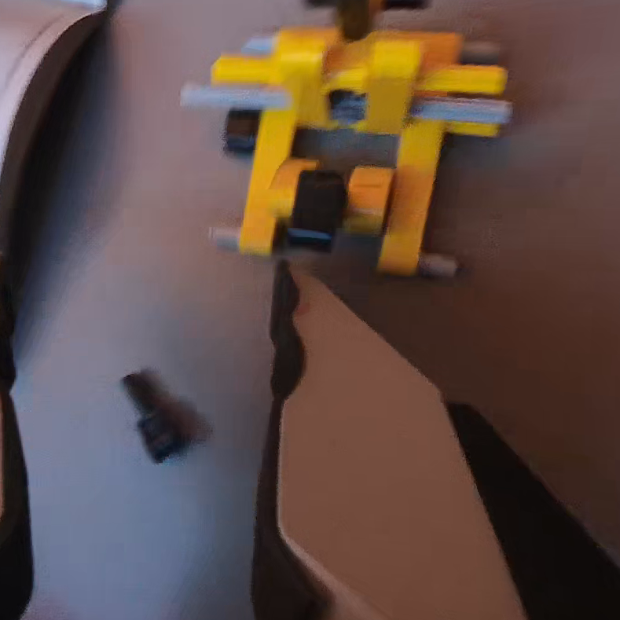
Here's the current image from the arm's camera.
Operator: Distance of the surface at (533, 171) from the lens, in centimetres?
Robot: I'd say 15.9 centimetres.
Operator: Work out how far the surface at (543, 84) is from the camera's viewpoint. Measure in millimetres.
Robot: Approximately 160 millimetres.
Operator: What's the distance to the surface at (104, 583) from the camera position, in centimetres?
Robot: Roughly 16.0 centimetres.
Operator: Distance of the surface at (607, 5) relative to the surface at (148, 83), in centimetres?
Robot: ~10.5 centimetres
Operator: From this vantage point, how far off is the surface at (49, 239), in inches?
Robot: Around 6.5 inches.
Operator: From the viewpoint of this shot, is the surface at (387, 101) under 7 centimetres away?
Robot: nope
